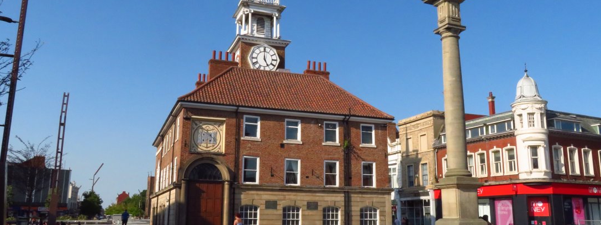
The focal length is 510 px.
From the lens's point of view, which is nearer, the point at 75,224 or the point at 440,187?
the point at 440,187

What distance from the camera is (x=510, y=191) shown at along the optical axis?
125 ft

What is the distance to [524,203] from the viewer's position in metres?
36.8

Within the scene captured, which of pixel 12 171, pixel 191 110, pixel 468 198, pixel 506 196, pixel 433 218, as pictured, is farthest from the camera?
pixel 12 171

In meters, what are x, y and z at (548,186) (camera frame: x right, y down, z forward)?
(17.63, 5.24, 36.27)

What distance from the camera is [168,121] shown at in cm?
3636

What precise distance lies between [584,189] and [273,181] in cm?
2364

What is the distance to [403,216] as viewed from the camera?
1967 inches

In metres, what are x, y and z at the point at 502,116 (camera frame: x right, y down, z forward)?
(15.90, 0.28, 40.24)

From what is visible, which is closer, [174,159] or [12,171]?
[174,159]

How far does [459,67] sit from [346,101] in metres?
16.4

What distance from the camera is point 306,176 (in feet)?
104

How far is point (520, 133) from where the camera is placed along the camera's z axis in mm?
37772

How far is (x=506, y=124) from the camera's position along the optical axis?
3952 centimetres

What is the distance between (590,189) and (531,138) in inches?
252

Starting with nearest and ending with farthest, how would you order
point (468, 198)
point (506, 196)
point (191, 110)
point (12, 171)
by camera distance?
point (468, 198), point (191, 110), point (506, 196), point (12, 171)

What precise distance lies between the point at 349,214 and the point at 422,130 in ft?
61.2

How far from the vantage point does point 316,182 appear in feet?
105

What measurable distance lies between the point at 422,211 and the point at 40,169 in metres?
35.1

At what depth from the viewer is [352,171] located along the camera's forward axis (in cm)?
3289

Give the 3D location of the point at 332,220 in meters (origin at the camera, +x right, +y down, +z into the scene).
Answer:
(2.01, 6.74, 31.87)

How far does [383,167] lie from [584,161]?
1723 cm
